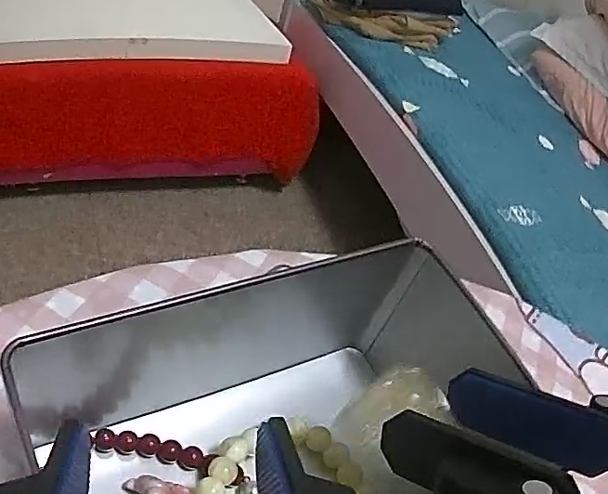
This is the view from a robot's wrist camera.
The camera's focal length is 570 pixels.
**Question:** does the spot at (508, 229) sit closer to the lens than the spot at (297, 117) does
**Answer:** yes

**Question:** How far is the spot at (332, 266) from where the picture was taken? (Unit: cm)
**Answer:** 17.9 cm

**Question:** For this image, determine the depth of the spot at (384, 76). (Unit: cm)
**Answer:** 114.9 cm

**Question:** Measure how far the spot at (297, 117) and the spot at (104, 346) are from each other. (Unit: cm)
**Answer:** 119.1 cm

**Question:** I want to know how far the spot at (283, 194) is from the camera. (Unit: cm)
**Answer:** 146.7 cm

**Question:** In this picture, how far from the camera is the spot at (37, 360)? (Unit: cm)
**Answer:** 13.4 cm

